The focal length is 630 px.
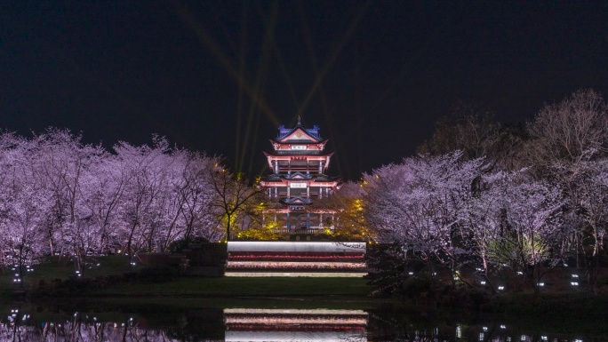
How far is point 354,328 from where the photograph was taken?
774 inches

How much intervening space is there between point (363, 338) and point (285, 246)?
2729cm

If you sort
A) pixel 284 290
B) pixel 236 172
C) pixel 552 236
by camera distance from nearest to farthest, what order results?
pixel 552 236, pixel 284 290, pixel 236 172

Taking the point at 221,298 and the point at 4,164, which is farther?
the point at 4,164

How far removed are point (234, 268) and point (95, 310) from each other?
16.0m

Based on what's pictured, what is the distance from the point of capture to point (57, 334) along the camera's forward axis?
1797 cm

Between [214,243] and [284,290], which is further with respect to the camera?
[214,243]

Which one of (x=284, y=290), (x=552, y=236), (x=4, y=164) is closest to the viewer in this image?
(x=552, y=236)

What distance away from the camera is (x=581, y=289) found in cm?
2441

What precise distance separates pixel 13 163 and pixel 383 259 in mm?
23860

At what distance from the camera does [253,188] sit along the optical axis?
192 feet

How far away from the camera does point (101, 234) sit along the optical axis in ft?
118

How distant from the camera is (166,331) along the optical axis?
721 inches

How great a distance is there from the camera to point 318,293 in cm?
3050

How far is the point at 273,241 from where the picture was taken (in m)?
45.6

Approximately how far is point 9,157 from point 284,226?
3519cm

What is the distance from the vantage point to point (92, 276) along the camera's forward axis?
3222 cm

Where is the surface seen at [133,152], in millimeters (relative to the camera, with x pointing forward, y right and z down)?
(45875, -12333, -1352)

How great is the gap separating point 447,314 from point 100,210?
76.4 ft

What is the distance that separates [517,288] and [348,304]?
275 inches

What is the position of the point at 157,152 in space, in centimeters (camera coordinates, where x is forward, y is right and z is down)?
(4584, -1059, -135)

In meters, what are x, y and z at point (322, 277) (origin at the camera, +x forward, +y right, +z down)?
(36.81, 1.06, 6.20)

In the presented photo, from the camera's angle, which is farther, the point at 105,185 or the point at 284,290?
the point at 105,185
